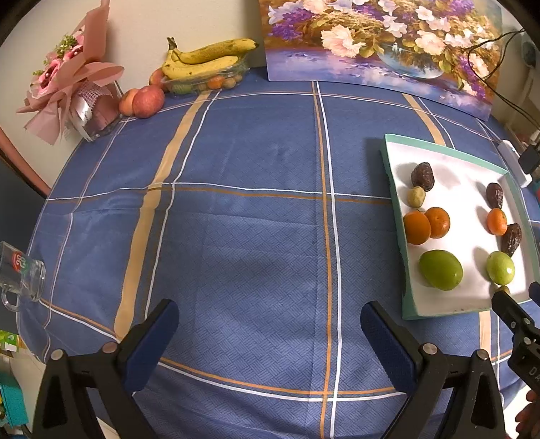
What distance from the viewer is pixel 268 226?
0.773 feet

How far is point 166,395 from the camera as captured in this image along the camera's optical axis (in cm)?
15.1

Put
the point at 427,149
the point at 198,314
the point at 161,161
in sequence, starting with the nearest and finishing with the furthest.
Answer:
the point at 198,314 < the point at 427,149 < the point at 161,161

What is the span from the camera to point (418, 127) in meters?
0.29

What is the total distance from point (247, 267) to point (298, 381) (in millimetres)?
124

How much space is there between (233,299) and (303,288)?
0.07 meters

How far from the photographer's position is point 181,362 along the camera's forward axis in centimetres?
17.1

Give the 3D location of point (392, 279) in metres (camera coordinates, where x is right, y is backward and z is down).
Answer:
(0.126, -0.194, 0.059)

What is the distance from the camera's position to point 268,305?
7.68 inches

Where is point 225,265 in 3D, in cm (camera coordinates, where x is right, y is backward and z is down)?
(-4.6, -21.8, 4.7)

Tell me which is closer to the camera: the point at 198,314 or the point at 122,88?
the point at 198,314

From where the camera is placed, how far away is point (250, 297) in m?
0.20

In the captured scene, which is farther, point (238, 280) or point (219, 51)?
point (219, 51)

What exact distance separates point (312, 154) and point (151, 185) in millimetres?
231

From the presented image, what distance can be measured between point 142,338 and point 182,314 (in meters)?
0.15

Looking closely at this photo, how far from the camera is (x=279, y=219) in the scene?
0.782ft

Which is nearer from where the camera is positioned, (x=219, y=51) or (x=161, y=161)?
(x=161, y=161)

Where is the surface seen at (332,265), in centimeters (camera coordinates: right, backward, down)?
(6.2, -20.8, 4.6)

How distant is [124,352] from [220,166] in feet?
0.84

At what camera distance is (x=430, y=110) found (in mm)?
327

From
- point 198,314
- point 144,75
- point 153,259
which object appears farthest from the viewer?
point 144,75

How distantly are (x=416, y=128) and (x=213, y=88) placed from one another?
0.41 meters

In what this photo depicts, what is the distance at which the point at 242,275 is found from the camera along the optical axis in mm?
212
